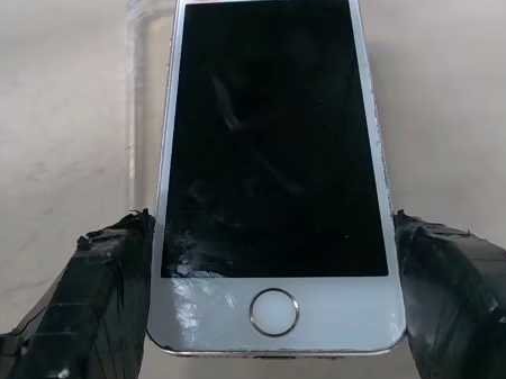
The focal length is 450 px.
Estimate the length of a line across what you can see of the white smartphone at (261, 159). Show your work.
True span ≈ 5.5 cm
Edge pixels: (162, 159), (382, 159)
Span in pixels = 382 - 162 = 220 px
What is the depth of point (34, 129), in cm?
15.7
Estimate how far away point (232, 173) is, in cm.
11.0
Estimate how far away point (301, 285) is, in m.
0.10
